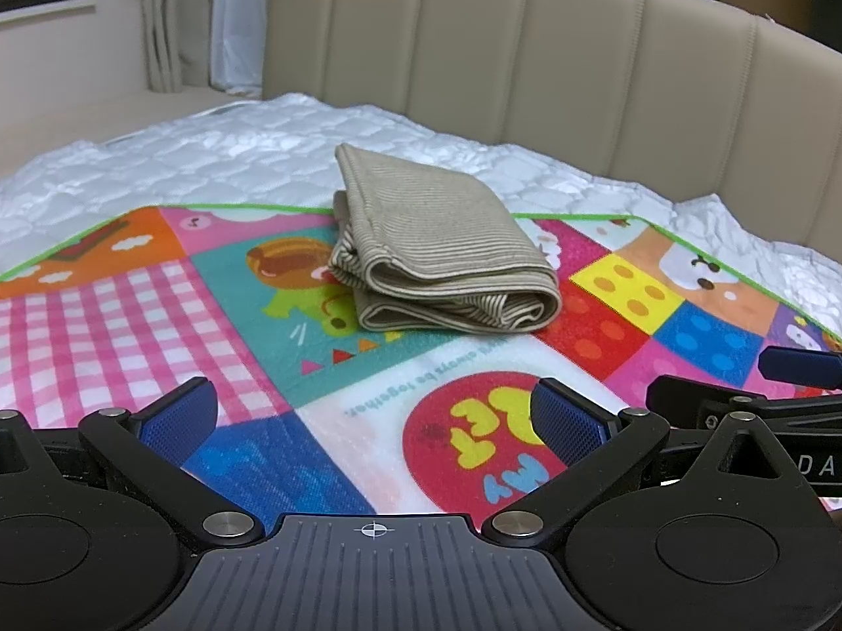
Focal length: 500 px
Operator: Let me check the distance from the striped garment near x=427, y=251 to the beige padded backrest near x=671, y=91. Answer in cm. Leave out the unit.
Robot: 53.1
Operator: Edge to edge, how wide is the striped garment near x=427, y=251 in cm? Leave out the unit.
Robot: 15.0
